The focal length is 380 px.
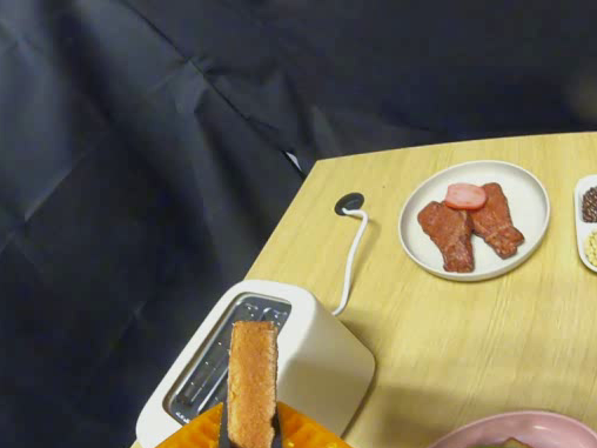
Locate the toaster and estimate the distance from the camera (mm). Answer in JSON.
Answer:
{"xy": [300, 359], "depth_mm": 284}

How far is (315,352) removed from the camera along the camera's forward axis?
11.75 inches

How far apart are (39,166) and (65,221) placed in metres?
0.156

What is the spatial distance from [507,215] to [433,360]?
22.2cm

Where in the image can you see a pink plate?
[576, 441]

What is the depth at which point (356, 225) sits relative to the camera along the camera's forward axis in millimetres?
616

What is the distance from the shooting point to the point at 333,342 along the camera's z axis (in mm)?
317

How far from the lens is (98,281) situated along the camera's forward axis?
0.789 m

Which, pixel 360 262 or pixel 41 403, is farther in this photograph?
pixel 41 403

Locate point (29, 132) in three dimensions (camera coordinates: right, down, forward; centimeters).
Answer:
(-57.9, -24.7, 67.9)

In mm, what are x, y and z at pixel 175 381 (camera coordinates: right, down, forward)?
(-112, 167, 317)

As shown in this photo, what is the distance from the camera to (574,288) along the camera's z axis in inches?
13.16

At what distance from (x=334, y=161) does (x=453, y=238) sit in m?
0.423

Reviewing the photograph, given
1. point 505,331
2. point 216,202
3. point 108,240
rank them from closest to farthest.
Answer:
point 505,331
point 108,240
point 216,202

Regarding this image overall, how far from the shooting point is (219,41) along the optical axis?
84.3cm

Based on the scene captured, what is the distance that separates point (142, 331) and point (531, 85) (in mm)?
1031

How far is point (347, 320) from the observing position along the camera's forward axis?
18.76 inches

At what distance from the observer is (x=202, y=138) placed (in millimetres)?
946

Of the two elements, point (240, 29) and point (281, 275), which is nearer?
point (281, 275)
